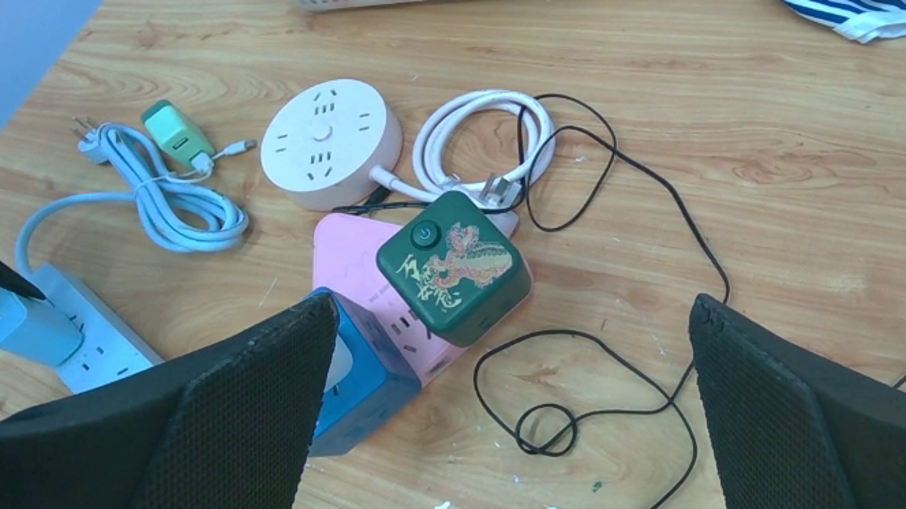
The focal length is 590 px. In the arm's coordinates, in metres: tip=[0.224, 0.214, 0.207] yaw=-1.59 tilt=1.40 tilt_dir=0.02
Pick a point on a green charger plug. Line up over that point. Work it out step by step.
Green charger plug: at (449, 261)
Where the gripper would land: (610, 449)
Error right in the image ≈ -0.060 m
Error up in the image ≈ 0.073 m
Image right, in the arm's axes = (cos(yaw), sin(yaw)) = (cos(-1.59), sin(-1.59)) = (-0.019, -1.000)
Image up, in the arm's axes = (-sin(yaw), cos(yaw)) = (1.000, -0.019)
Move = error right * image right + error up * image up = -0.060 * (-0.019, -1.000) + 0.073 * (1.000, -0.019) = (0.074, 0.059) m
Goal = tip + move = (0.224, 0.214) + (0.074, 0.059) = (0.298, 0.273) m
Length of the move = sqrt(0.074^2 + 0.059^2) = 0.095 m
Lined up to begin with (within 0.02 m)? 0.095 >= 0.02, so no
